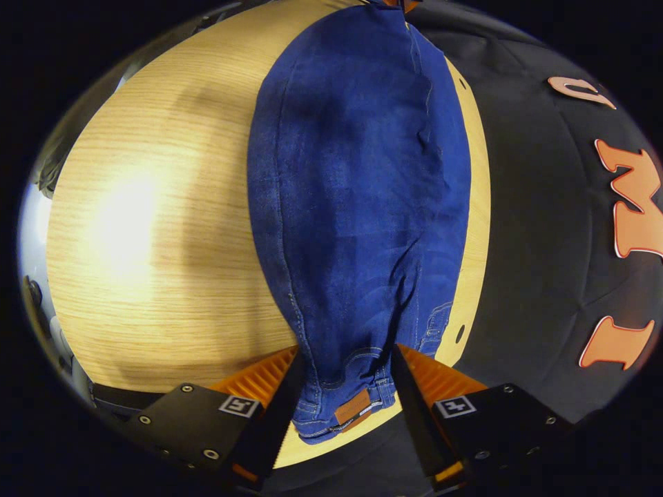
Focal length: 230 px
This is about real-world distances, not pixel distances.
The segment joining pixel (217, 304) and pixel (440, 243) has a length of 22.7cm.
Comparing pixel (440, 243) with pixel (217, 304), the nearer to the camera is pixel (217, 304).
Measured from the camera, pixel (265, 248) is 11.3cm away.
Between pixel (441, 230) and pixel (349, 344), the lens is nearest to pixel (349, 344).
